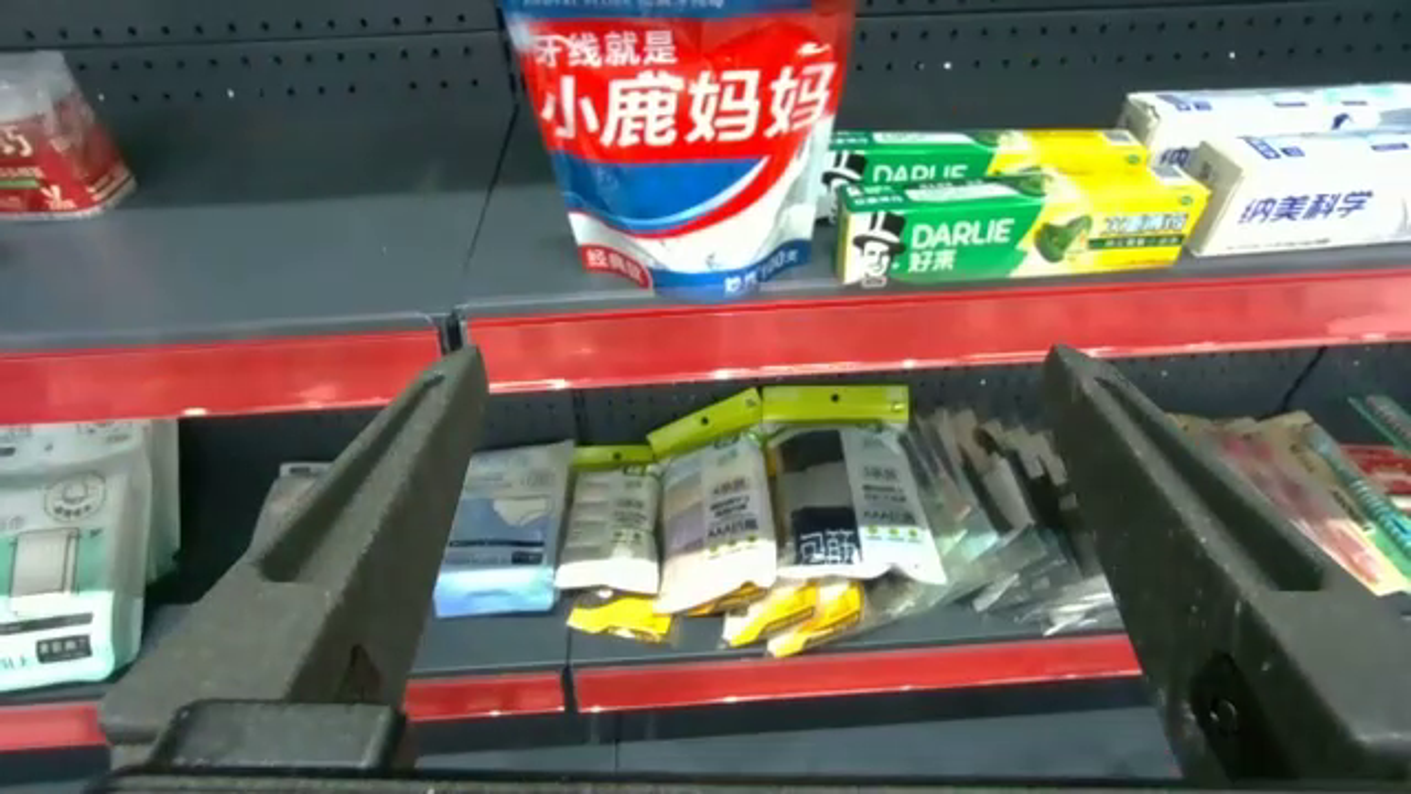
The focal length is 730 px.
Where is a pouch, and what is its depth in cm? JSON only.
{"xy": [677, 133], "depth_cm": 31.9}
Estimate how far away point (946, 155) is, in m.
0.405
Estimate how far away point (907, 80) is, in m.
0.603
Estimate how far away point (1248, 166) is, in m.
0.382
